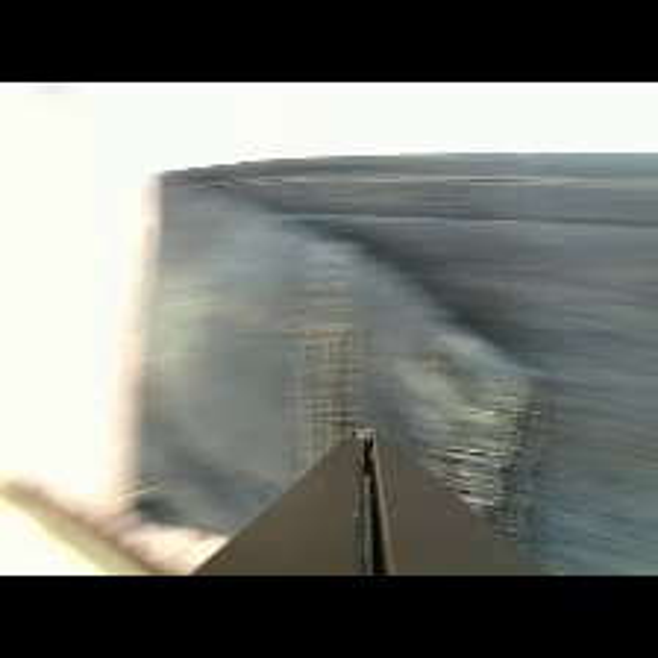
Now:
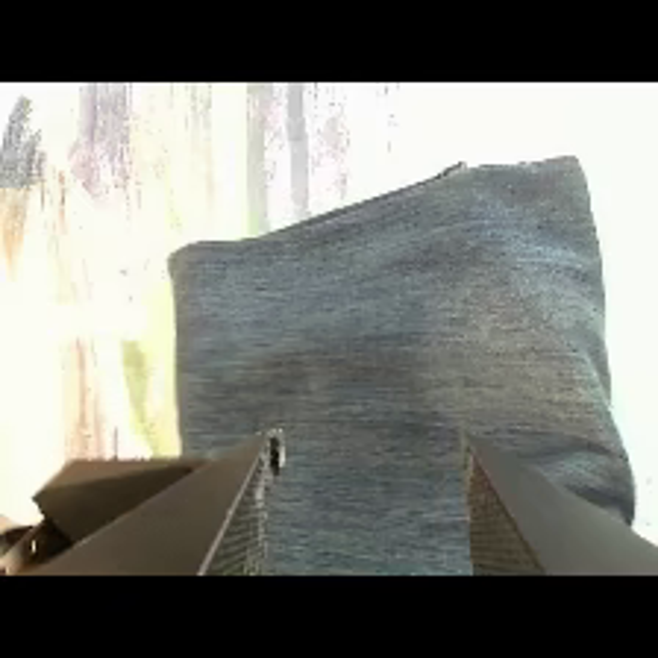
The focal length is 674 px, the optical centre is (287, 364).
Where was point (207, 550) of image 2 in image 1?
on the gripper
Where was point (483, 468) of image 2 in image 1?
on the gripper
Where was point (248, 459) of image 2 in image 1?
on the gripper
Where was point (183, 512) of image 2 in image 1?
on the gripper
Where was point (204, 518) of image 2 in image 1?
on the gripper
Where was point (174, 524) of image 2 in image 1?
on the gripper
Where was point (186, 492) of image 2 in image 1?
on the gripper
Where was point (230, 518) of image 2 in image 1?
on the gripper
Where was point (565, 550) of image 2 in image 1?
on the gripper
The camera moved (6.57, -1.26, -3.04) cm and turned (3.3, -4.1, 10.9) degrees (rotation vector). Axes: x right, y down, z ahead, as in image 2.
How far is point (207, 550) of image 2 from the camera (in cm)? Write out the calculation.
Same point in image 1: it moves with the camera, so can't triangulate
Depth by eye ≈ 11.2 cm
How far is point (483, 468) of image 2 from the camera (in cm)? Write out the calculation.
Same point in image 1: it moves with the camera, so can't triangulate
Depth by eye ≈ 14.1 cm
